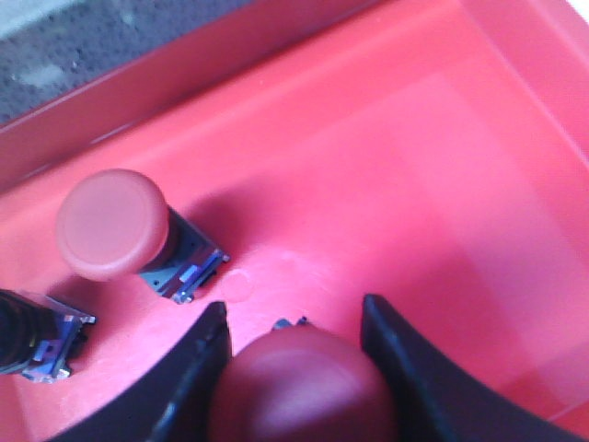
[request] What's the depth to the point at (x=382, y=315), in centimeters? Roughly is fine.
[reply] 10 cm
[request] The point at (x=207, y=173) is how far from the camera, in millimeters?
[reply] 231 mm
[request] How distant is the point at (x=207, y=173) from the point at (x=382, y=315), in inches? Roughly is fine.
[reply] 6 in
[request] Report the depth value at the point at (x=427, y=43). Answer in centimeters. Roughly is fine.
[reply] 24 cm
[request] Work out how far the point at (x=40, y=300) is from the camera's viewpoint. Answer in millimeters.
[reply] 201 mm
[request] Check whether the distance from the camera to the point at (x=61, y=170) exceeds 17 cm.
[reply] yes
